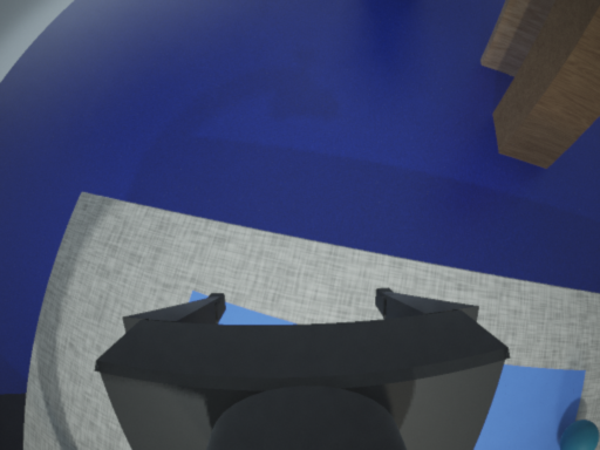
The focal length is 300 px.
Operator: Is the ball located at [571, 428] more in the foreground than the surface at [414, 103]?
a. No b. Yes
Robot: b. Yes
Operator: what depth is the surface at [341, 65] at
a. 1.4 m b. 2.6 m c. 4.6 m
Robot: a. 1.4 m
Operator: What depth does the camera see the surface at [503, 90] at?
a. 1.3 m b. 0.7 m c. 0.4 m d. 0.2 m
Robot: a. 1.3 m
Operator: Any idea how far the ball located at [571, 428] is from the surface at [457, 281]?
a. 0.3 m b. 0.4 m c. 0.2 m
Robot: a. 0.3 m
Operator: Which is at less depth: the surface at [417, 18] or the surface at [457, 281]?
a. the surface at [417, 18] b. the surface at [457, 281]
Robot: b. the surface at [457, 281]
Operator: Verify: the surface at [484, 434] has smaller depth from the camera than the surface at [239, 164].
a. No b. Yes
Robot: b. Yes
